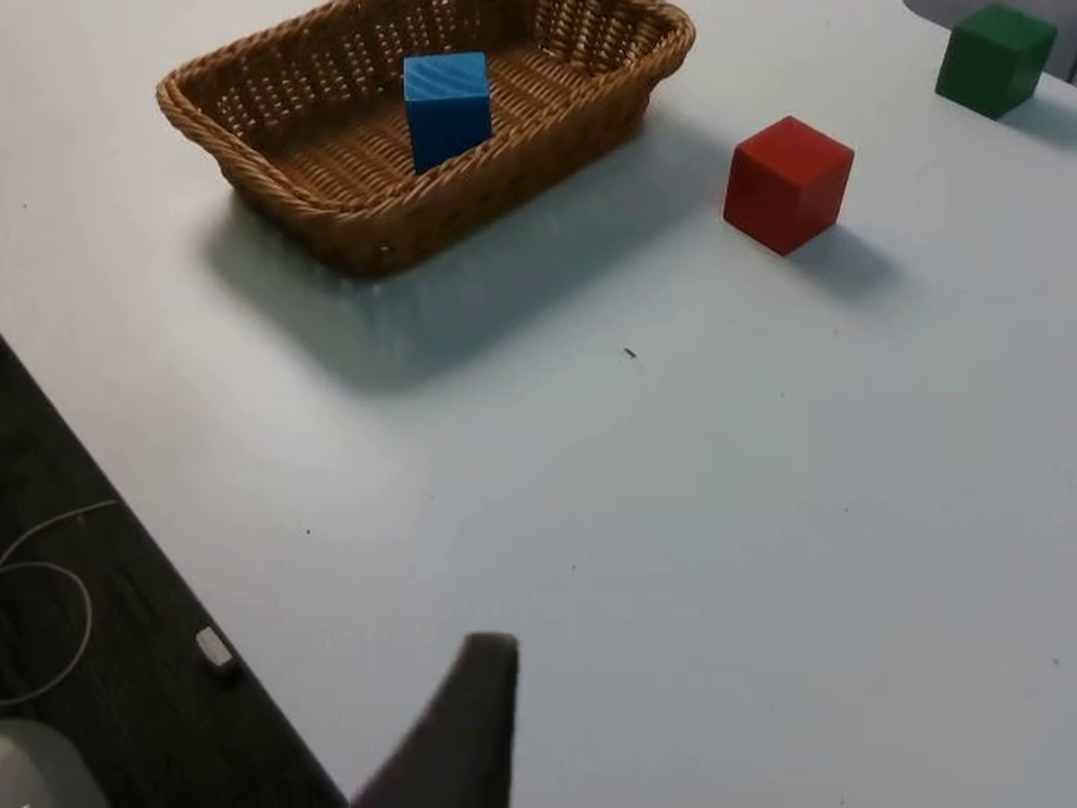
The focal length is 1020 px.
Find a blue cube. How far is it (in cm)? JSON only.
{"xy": [446, 88], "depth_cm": 60.6}
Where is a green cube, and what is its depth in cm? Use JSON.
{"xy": [1000, 49], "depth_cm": 67.3}
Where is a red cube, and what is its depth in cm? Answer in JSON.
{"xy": [791, 172], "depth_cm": 57.6}
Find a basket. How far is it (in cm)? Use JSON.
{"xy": [297, 105], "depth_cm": 66.9}
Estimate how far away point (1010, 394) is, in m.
0.529
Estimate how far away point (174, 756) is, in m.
1.276
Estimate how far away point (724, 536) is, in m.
0.470
